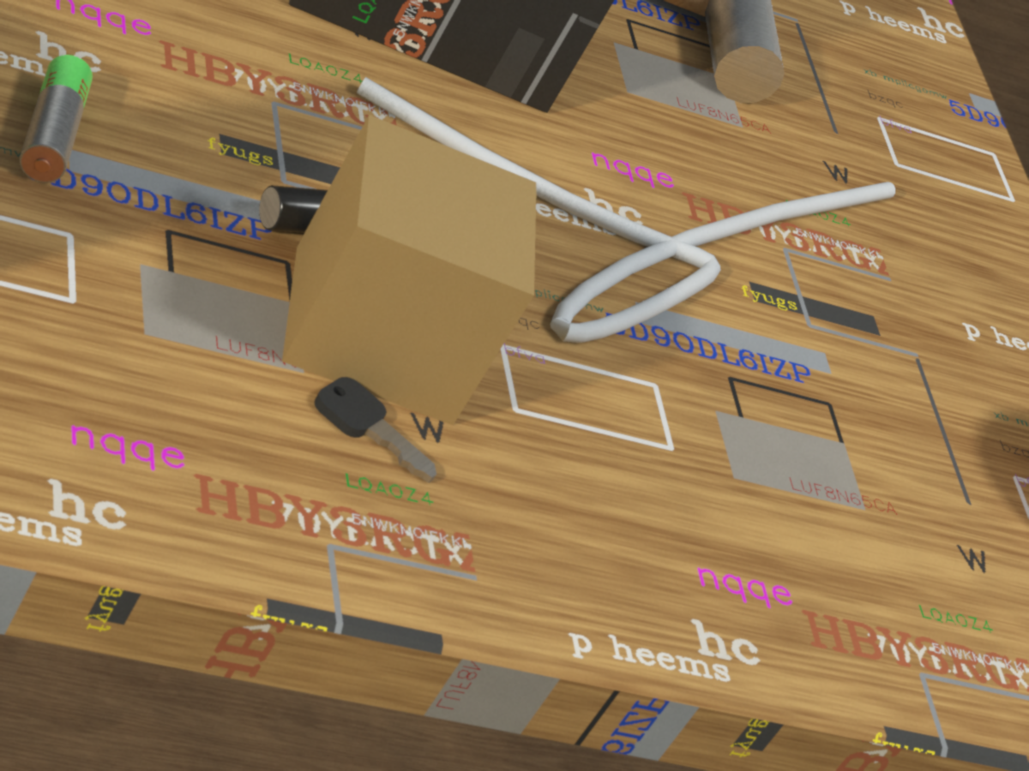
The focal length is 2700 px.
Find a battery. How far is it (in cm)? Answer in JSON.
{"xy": [56, 119], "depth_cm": 82.1}
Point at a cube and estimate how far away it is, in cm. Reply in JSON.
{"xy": [412, 271], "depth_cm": 78.8}
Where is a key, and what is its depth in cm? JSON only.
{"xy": [370, 421], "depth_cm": 80.3}
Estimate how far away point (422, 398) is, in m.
0.819
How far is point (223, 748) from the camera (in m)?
1.996
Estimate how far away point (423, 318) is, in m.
0.799
